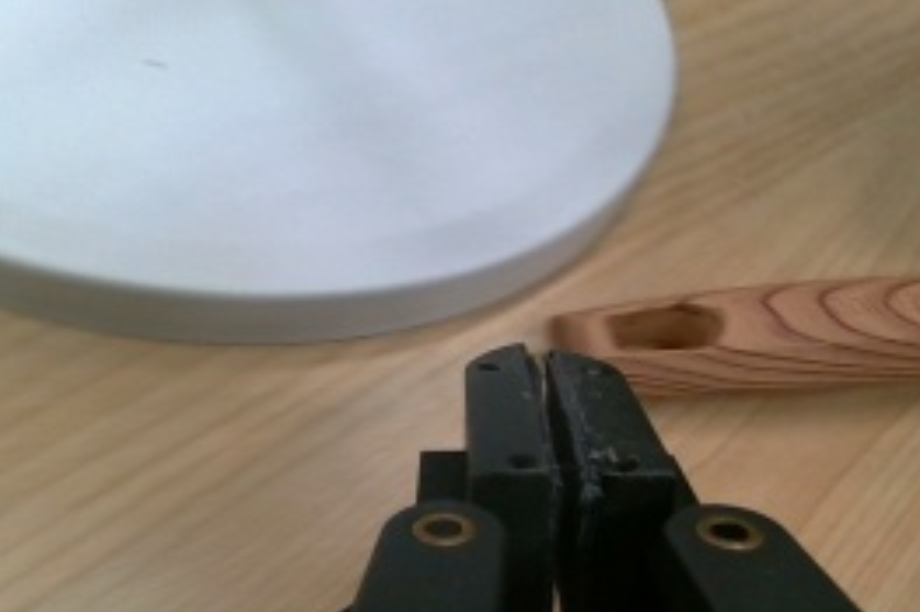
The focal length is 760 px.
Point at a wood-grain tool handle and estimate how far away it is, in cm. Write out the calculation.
Pixel: (792, 337)
Opposite edges: (813, 285), (820, 386)
Apparent size = √((820 - 813)² + (386 - 285)²) = 101 px
Actual size ≈ 1.9 cm
Distance from the camera = focal length × actual size / apparent size = 760 × 1.9 / 101 = 14.3 cm
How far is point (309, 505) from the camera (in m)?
0.113
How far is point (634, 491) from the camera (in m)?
0.071
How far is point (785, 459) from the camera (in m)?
0.141
